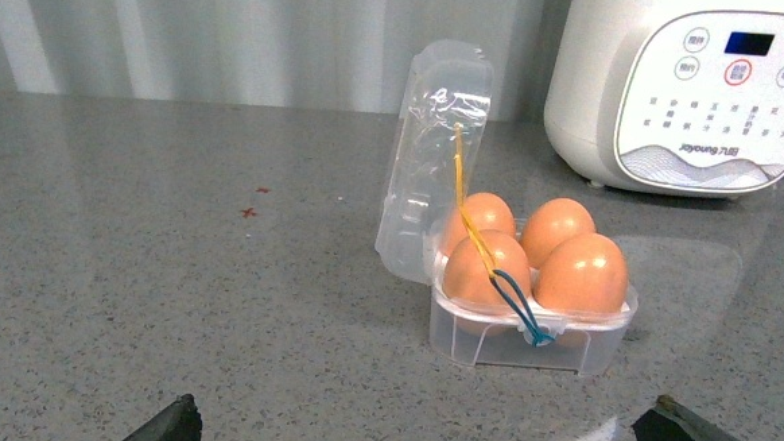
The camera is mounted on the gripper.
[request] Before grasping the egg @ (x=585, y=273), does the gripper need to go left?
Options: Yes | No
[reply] No
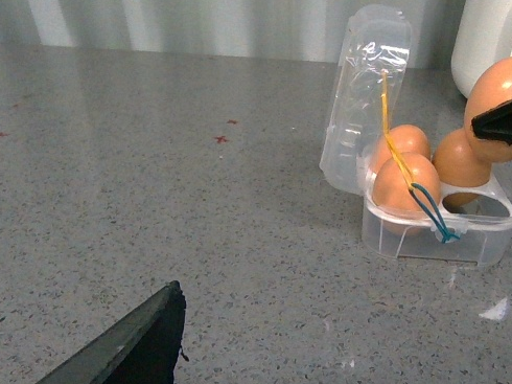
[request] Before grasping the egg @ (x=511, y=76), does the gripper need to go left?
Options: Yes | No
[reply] No
